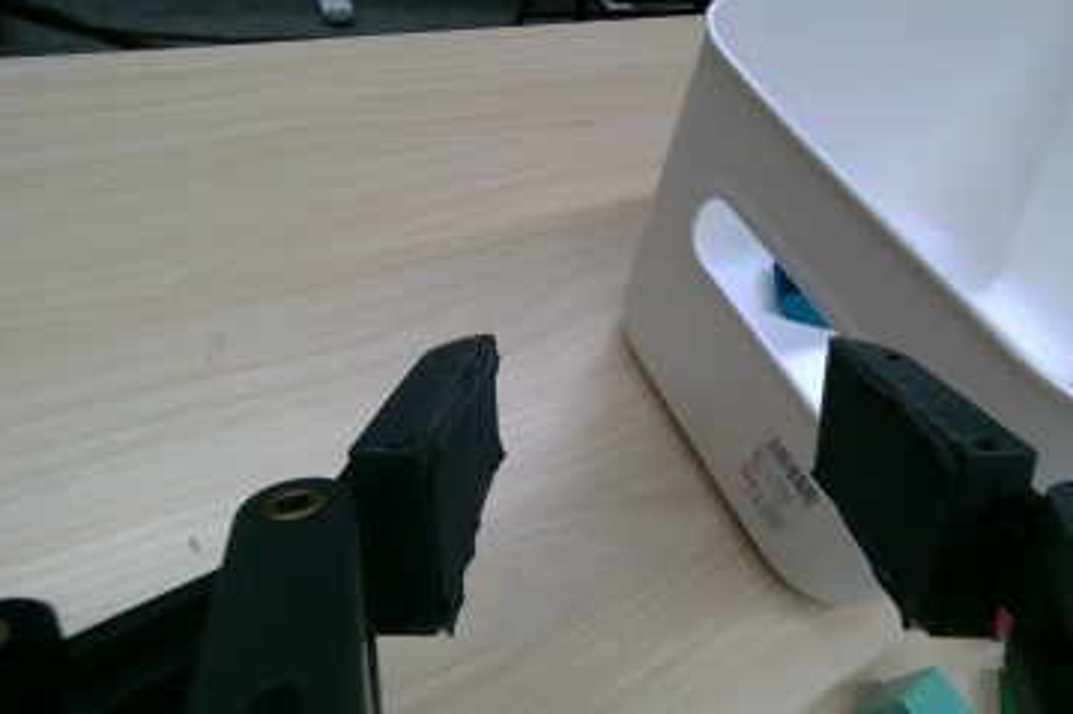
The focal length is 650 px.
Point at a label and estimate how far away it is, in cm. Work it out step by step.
Location: (781, 488)
Opposite edges: (750, 456), (800, 516)
Apparent span = sqrt((800 - 750)^2 + (516 - 456)^2) = 78 px
Real span ≈ 2.6 cm
Distance from the camera = focal length * real span / apparent span = 650 * 2.6 / 78 = 21.7 cm
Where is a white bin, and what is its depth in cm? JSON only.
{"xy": [886, 162], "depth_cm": 33.6}
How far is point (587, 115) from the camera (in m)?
0.41
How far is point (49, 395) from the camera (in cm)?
23.4
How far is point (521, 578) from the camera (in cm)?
23.1
